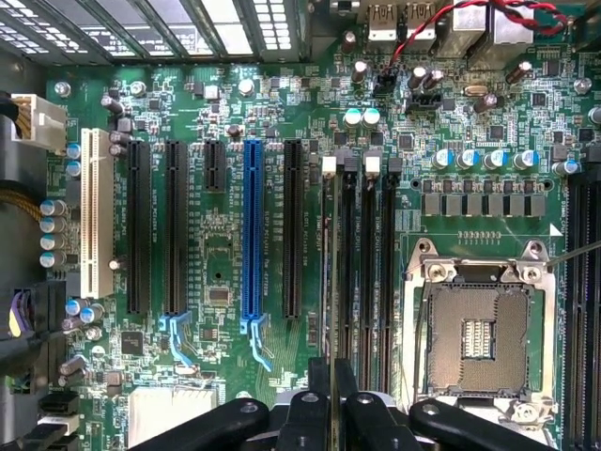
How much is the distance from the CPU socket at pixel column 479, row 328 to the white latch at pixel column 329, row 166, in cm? 11.4
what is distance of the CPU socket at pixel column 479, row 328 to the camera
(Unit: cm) 18.9
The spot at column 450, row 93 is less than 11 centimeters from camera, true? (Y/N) N
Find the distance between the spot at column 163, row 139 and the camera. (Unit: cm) 19.8
